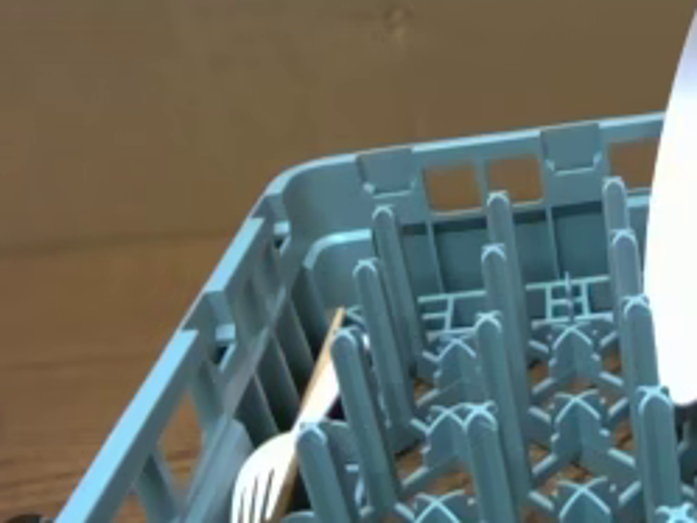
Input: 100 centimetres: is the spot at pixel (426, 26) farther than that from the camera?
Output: No
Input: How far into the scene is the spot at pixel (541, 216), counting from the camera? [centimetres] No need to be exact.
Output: About 46 centimetres from the camera.
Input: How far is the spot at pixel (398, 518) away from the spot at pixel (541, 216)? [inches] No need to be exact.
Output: That's roughly 7 inches.
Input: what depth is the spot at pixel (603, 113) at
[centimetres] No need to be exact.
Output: Its depth is about 58 centimetres.
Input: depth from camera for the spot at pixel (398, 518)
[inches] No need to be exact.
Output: The spot at pixel (398, 518) sits about 14 inches away.
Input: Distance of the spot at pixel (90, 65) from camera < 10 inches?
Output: No
